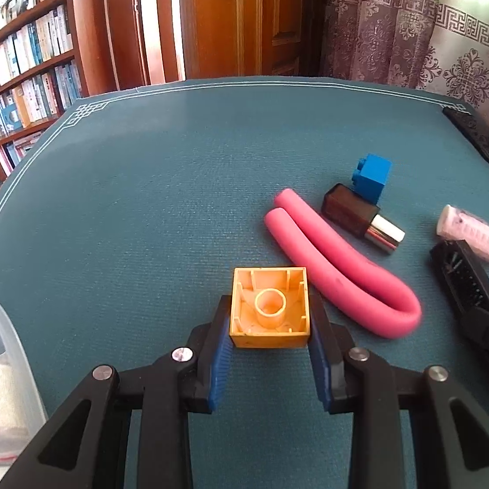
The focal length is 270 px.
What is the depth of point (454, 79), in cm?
37.6
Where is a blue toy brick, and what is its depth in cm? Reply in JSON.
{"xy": [371, 175], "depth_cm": 17.0}
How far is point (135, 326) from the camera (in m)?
0.13
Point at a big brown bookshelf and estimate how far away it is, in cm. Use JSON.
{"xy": [90, 50], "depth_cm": 63.7}
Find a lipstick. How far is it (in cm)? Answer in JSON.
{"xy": [358, 216], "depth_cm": 16.4}
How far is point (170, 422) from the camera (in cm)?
4.8
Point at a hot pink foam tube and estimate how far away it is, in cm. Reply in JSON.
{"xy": [390, 313], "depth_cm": 12.1}
